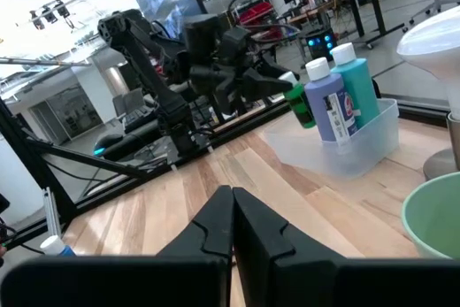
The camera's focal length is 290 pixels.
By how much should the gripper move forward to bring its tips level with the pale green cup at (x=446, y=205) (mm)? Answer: 62
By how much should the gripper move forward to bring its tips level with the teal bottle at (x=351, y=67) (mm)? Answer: 299
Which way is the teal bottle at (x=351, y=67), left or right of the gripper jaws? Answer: right
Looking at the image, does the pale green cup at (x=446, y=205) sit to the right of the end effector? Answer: yes
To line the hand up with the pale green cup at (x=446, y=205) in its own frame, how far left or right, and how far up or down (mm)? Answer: 145 right / 43 down
